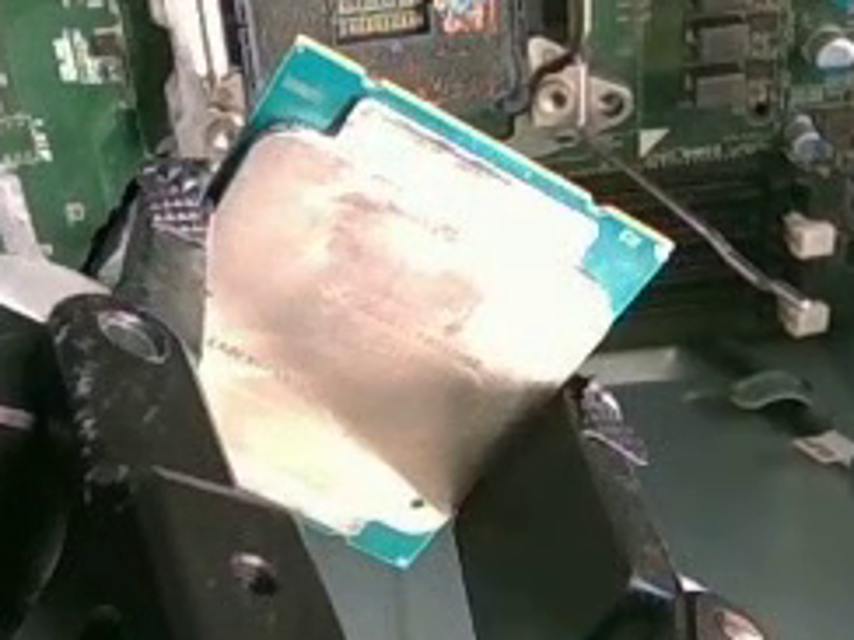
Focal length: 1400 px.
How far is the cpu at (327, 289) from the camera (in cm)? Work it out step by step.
Actual size ≈ 3.9 cm
Edge pixels: (208, 223), (529, 402)
Size in pixels = √((529 − 208)² + (402 − 223)²) = 368 px
Depth = focal length × actual size ÷ size in pixels = 1400 × 3.9 ÷ 368 = 14.8 cm
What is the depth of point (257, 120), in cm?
13.9
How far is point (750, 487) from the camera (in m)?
0.294
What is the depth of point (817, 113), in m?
0.296
